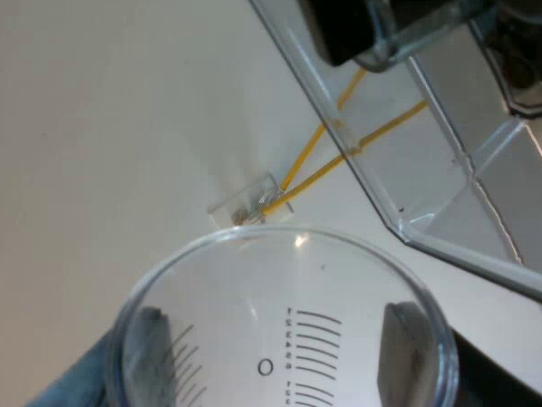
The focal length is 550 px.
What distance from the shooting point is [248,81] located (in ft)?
2.535

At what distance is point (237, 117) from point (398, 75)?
0.234 metres

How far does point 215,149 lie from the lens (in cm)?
78.0

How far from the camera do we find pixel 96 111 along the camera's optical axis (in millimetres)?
751

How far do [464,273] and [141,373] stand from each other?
810 millimetres

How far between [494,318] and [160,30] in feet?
2.122

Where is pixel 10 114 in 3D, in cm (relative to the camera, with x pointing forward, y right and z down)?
(73.4, -34.3, -11.7)

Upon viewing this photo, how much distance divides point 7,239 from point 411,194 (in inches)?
22.48

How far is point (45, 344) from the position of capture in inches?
30.83

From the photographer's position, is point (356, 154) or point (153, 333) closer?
point (153, 333)

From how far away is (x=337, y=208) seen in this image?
802mm

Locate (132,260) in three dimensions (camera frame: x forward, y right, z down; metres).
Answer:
(0.784, -0.197, 0.082)

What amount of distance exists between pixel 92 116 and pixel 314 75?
309 mm

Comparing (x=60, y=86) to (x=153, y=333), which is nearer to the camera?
(x=153, y=333)

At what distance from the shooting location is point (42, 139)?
745 mm

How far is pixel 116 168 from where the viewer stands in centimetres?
76.4

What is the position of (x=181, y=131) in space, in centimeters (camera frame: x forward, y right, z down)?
(77.1, -12.5, -10.0)

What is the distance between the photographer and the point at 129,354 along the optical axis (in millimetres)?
90

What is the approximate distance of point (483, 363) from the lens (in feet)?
0.291

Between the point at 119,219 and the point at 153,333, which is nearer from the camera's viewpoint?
the point at 153,333

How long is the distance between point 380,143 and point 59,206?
0.457 m
